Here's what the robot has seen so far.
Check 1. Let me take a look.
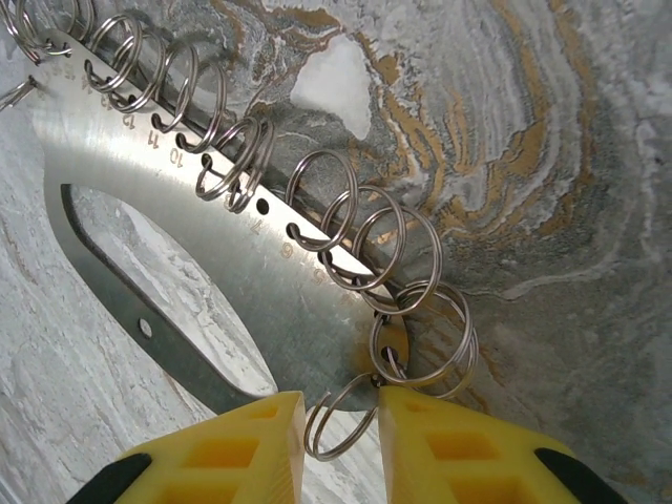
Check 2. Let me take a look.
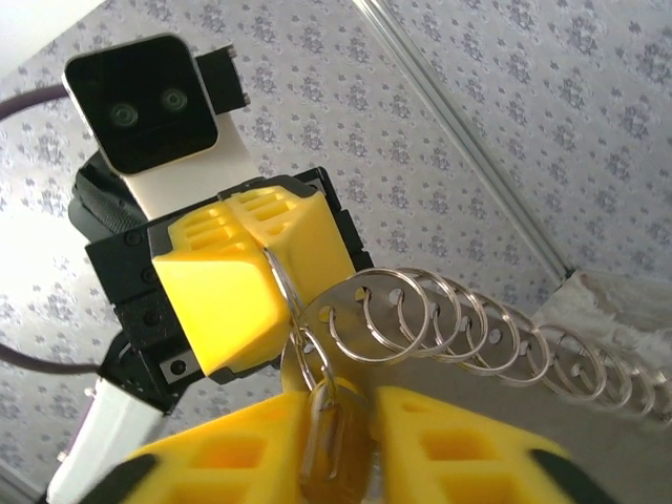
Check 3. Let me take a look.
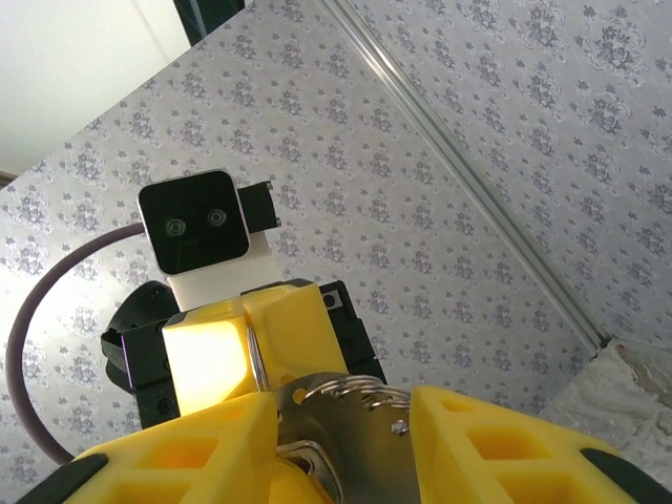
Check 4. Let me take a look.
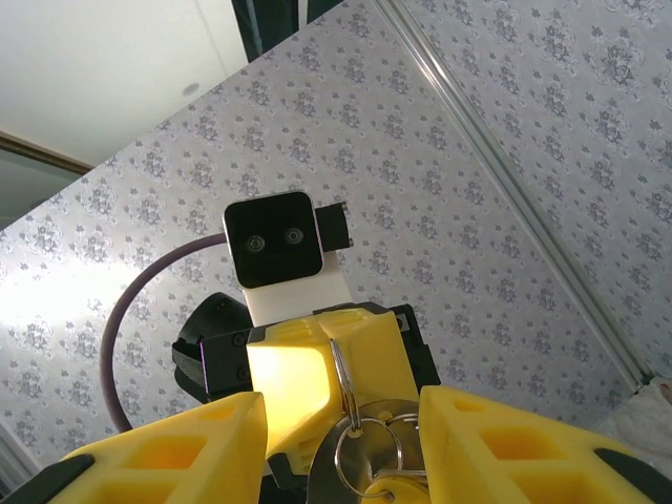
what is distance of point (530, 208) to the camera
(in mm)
Depth: 790 millimeters.
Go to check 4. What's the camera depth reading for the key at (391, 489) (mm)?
I'd estimate 98 millimeters.
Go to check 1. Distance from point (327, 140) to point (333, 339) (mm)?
Approximately 48 millimeters.
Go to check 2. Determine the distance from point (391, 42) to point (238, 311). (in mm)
It comes to 787 millimeters.
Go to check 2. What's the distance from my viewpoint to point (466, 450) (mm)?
Estimated at 72 millimeters.
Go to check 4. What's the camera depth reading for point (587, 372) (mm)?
About 828 millimeters.
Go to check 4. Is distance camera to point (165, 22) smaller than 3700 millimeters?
yes
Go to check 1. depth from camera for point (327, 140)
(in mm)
I'd say 92 millimeters.
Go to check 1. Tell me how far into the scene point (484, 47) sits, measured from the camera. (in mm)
It's 73 millimeters away.
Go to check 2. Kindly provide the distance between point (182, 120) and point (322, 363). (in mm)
Roughly 112 millimeters in a straight line.
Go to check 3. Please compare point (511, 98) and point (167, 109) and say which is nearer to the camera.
Closer: point (511, 98)
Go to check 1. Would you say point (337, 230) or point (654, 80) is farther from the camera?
Farther: point (337, 230)
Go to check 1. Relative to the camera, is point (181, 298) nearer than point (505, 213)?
no
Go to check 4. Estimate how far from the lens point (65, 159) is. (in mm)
Close to 2656 millimeters.
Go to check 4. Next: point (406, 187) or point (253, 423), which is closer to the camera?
Point (253, 423) is nearer.
